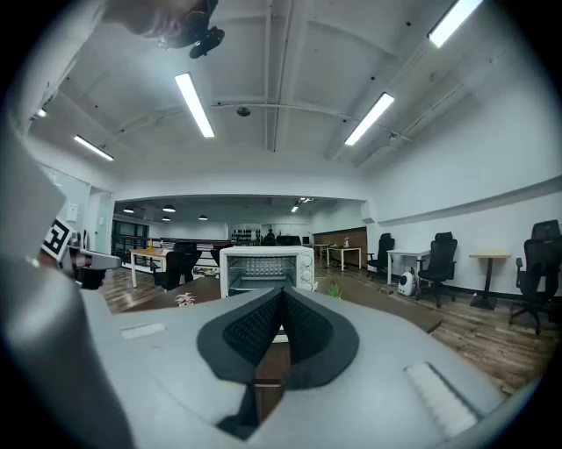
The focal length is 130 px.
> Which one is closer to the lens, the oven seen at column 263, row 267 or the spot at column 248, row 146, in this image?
the oven seen at column 263, row 267
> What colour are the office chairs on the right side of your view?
Black
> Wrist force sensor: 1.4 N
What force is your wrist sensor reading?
My wrist force sensor is reading 1.4 N.
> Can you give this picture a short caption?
A wide-angle gripper view of a small white oven on a table in an open office.
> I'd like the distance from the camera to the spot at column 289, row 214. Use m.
I'd say 4.97 metres.
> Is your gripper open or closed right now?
Slightly open, with the tips close together
